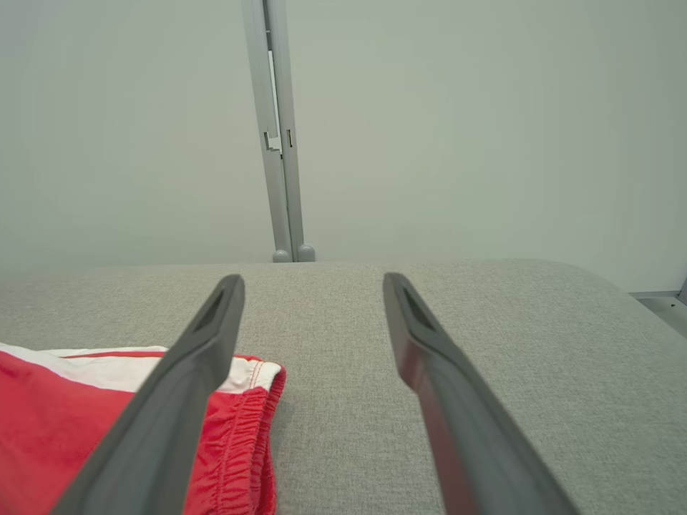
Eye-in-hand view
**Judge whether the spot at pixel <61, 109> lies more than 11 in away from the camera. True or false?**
true

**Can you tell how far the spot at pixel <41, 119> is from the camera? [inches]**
24.7

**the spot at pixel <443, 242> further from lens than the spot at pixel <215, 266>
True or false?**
true

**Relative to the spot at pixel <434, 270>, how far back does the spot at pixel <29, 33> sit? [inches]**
4.7

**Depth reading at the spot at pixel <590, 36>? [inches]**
25.0

